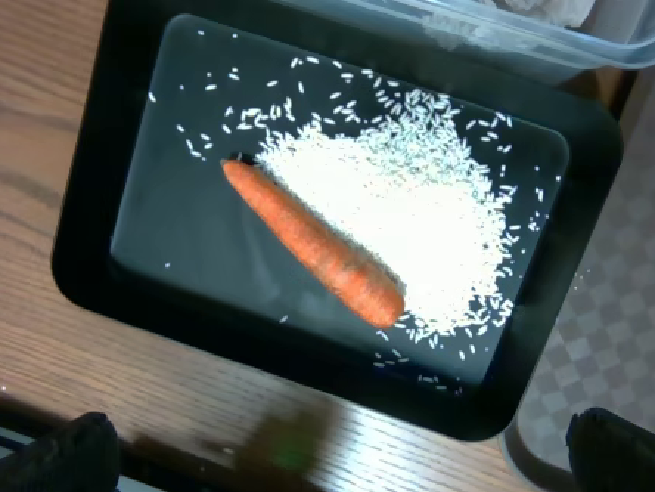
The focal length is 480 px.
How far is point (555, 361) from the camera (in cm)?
28.3
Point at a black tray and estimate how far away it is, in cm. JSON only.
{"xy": [183, 300], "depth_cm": 30.3}
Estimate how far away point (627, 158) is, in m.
0.26
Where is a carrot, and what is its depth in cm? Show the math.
Location: (347, 272)
Opposite edges: (227, 159), (398, 318)
Size in pixels = √((398 − 227)² + (318 − 159)²) = 233 px
Physical size ≈ 13.4 cm
Depth = focal length × physical size ÷ size in pixels = 480 × 13.4 ÷ 233 = 27.6 cm
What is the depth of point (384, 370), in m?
0.30
